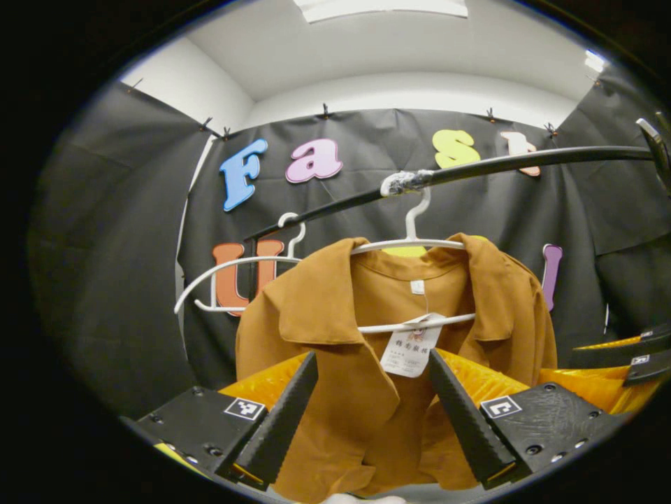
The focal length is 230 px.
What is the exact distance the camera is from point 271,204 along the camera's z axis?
0.73 meters

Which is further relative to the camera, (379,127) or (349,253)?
(379,127)

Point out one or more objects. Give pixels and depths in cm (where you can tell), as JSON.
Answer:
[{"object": "white hanger", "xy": [411, 241]}, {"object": "black rail", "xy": [523, 159], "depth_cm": 12.7}, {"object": "paper tag", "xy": [409, 348], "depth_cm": 18.9}]

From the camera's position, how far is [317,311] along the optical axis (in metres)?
0.18

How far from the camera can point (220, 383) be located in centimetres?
64.1

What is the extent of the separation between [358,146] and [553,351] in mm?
842

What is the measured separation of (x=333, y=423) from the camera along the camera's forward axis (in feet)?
0.57

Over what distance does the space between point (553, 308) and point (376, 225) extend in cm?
66.6

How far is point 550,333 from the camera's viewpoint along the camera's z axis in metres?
0.15

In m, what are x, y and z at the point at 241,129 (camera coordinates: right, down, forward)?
(-0.503, -0.680, 0.891)

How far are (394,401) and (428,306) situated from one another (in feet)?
0.39

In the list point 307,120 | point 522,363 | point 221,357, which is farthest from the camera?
point 307,120

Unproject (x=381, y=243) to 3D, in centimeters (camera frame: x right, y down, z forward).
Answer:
(4.3, -0.9, 20.7)

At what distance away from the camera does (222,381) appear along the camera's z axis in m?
0.64

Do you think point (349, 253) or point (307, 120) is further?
point (307, 120)

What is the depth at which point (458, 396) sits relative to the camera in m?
0.07

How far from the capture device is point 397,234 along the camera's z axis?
617 mm

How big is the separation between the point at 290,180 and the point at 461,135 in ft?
2.19
